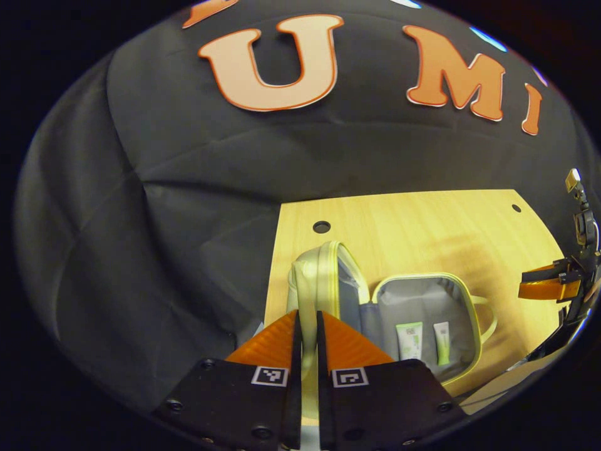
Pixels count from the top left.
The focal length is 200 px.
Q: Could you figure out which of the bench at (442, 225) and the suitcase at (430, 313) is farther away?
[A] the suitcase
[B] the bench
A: B
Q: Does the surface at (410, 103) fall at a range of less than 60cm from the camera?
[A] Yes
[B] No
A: A
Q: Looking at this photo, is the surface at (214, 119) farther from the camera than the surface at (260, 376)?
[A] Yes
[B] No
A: A
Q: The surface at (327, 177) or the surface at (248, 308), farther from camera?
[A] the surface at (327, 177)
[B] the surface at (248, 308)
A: B
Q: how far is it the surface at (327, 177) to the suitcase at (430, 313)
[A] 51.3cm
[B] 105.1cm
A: A
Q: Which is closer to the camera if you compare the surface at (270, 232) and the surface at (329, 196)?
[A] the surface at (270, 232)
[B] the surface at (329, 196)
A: B
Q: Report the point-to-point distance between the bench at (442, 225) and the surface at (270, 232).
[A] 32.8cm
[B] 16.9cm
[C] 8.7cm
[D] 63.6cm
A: D
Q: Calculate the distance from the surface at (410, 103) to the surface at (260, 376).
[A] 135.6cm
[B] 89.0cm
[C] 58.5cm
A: C
